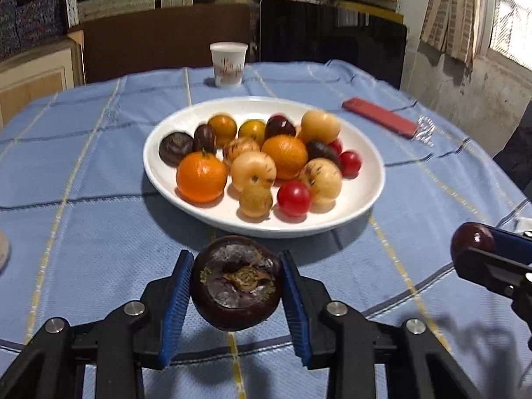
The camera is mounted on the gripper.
Query: From the camera's point of view, does the red phone at [395, 123] need to move closer or farther to get to the fruit at [200, 176]?
Result: Closer.
Query: With the fruit at [200, 176] as the reference, is the red phone at [395, 123] to its left or right in the image?
Result: Right.
Query: Horizontal direction for moving the white plate at [359, 194] to the paper cup at [227, 54]? (left/right)
Result: Left.
